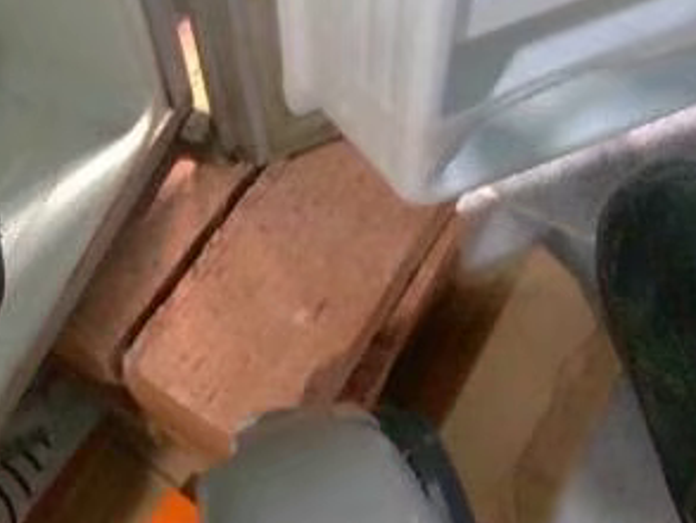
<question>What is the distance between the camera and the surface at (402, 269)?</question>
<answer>Around 515 mm.</answer>
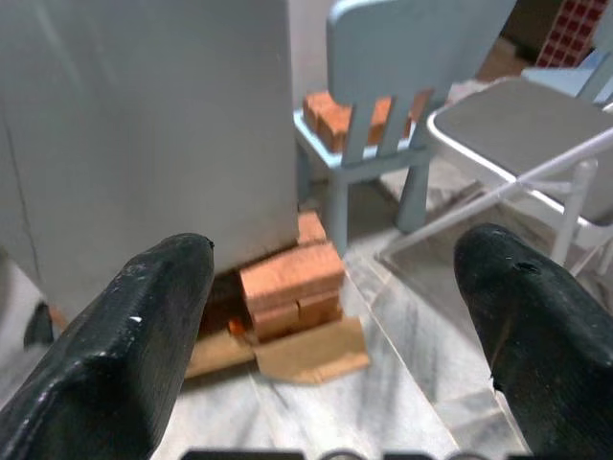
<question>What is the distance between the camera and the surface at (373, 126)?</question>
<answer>Around 850 mm.</answer>
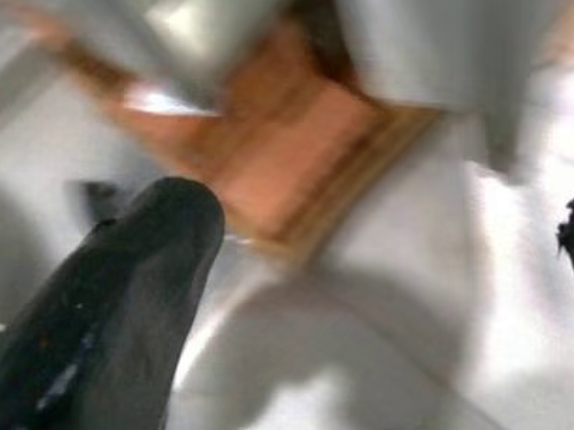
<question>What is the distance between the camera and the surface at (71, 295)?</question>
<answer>Around 68 mm.</answer>
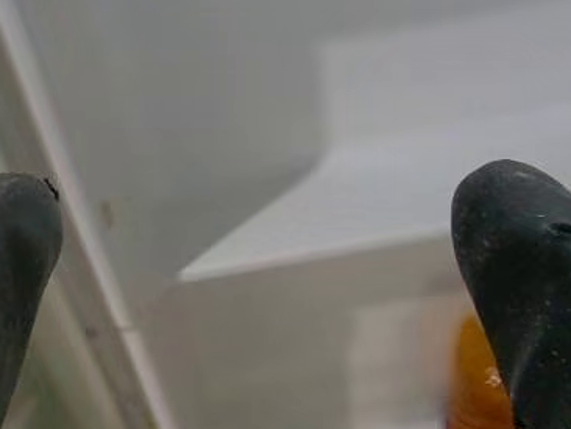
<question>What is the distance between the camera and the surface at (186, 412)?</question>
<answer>Around 438 mm.</answer>
